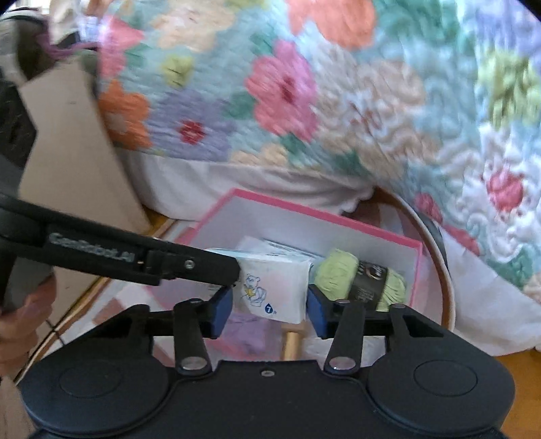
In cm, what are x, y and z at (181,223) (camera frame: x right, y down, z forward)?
(-17.9, -1.9, 49.0)

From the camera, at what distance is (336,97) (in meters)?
0.23

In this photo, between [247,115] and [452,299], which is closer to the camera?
[452,299]

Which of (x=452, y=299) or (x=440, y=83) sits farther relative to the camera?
(x=452, y=299)

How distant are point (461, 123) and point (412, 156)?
6.6 centimetres

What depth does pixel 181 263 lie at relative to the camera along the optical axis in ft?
0.34

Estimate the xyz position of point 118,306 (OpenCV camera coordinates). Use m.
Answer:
(-0.263, 0.127, 0.367)

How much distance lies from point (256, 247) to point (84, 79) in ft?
1.35

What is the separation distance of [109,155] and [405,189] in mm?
453

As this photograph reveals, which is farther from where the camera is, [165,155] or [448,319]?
[165,155]

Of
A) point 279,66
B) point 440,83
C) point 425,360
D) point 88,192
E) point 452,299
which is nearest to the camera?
point 425,360

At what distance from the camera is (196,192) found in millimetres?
451

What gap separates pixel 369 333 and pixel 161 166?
46.0 cm

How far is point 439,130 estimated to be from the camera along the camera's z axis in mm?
165

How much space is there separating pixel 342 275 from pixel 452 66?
252mm

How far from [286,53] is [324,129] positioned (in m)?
0.11

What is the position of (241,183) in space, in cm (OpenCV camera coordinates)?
(-4.9, -8.6, 42.8)

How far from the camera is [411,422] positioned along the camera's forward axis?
0.03 m

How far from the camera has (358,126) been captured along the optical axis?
238mm

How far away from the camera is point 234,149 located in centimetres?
39.8

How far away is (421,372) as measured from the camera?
4.7 centimetres

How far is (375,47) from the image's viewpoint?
0.500 feet

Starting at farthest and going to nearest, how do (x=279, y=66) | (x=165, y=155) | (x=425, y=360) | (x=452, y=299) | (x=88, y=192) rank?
(x=165, y=155)
(x=88, y=192)
(x=279, y=66)
(x=452, y=299)
(x=425, y=360)
